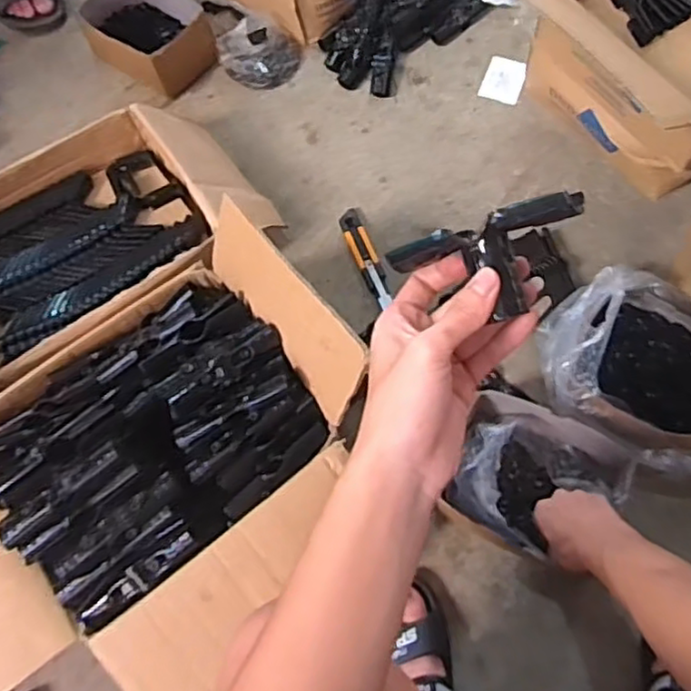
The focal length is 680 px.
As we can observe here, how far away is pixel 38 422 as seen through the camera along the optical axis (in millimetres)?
821

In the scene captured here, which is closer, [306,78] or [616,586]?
[616,586]

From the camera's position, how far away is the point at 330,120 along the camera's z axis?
1.123 meters

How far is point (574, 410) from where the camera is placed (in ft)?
2.717

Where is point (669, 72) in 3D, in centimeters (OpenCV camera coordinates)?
(46.7, -39.2, 89.0)

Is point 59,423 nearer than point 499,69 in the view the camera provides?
Yes

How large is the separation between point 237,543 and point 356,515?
0.418 metres

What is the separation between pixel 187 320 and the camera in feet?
2.678

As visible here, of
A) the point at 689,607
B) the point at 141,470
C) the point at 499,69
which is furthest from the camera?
the point at 499,69

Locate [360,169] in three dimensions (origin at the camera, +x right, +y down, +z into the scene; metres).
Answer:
(0.025, -0.284, 1.075)

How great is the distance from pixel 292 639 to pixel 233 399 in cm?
42.4

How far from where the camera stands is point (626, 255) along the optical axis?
0.990 metres

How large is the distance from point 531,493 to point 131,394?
0.487 metres

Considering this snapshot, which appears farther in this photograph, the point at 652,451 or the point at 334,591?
the point at 652,451

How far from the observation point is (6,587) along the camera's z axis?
0.800 m

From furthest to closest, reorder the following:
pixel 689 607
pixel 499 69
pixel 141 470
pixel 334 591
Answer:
pixel 499 69, pixel 141 470, pixel 689 607, pixel 334 591

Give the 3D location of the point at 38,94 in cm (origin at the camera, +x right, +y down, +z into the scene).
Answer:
(-52.3, -43.4, 120.1)

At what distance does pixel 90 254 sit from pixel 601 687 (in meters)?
0.835

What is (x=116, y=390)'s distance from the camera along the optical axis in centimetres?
84.2

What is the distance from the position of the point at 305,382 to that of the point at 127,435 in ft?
0.624

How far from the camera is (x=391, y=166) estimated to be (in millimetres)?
1064

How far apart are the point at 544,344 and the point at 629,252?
236 mm

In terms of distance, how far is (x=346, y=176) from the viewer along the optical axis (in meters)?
1.077
